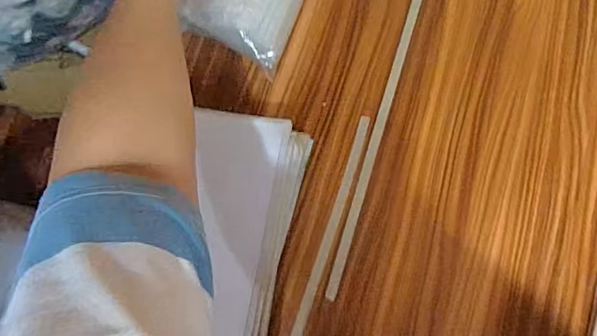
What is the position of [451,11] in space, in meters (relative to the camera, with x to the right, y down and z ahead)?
(0.211, -0.216, 0.582)

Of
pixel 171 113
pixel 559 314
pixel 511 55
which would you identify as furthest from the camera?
pixel 511 55

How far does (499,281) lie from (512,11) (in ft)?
1.185

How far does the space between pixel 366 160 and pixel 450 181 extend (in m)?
0.110

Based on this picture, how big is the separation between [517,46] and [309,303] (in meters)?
0.427

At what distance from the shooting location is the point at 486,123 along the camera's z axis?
55.4 centimetres

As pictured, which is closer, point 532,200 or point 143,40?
point 143,40

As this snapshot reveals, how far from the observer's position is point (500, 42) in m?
0.567

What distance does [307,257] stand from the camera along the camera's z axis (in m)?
0.566

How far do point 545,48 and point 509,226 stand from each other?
0.809ft

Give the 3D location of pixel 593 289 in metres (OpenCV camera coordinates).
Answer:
(0.354, 0.148, 0.505)

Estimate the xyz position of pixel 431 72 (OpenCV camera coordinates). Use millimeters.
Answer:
(178, -127, 576)

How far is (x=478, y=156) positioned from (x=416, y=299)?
192mm

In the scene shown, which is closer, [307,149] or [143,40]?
[143,40]

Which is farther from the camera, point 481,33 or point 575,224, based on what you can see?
point 481,33

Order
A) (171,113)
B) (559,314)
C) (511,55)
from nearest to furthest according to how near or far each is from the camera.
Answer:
(171,113), (559,314), (511,55)

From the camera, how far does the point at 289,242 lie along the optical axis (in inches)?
22.46

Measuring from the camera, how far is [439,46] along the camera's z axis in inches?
22.78

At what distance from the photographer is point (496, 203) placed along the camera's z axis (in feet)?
1.777

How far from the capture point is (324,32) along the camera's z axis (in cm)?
60.5

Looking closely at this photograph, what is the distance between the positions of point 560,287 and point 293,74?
16.85 inches

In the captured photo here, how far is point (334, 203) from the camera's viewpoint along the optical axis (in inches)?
22.49

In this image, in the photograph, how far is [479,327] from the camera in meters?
0.526
